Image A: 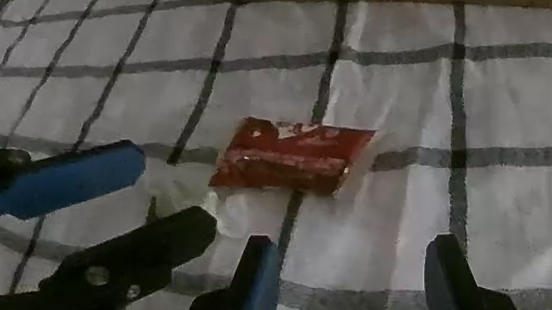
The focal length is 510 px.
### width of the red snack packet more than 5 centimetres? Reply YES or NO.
NO

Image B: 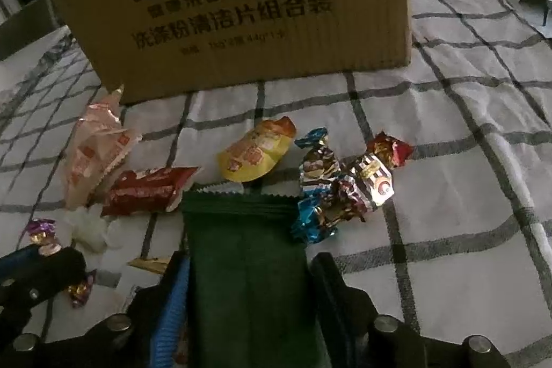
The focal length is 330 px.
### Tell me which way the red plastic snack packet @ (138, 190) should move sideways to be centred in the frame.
right

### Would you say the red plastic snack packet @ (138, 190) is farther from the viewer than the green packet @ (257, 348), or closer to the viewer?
farther

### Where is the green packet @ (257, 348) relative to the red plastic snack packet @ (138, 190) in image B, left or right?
right

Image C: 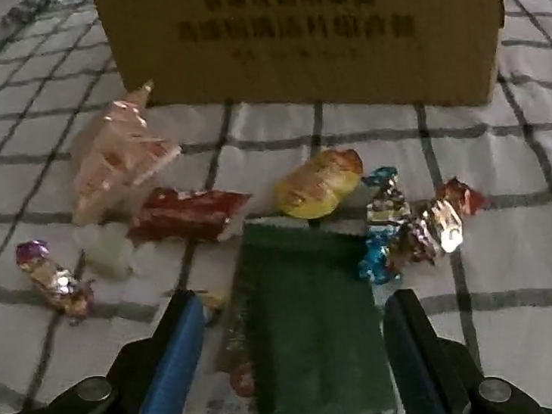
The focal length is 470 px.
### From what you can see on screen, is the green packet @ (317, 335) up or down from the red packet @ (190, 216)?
down

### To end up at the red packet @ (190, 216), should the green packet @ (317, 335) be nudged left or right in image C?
left

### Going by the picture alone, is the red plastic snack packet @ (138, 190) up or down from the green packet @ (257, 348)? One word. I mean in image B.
up

